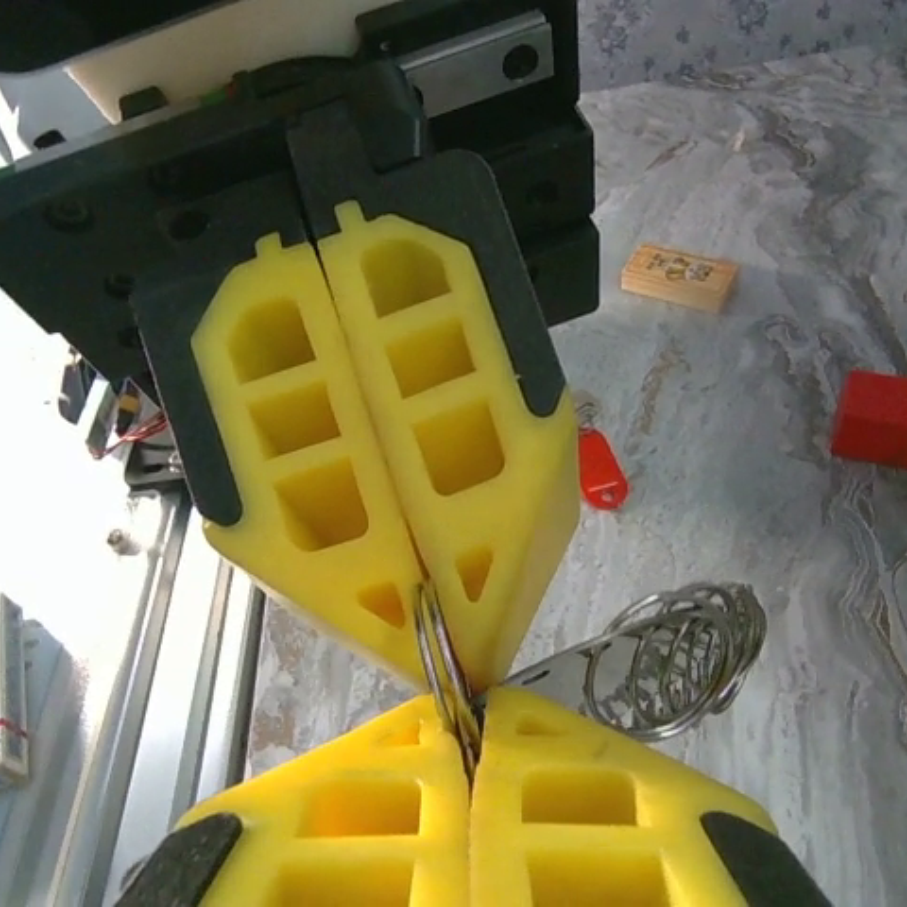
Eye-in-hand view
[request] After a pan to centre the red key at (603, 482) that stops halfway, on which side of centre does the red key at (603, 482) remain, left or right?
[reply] right
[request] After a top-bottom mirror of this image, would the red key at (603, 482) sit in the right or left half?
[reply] right
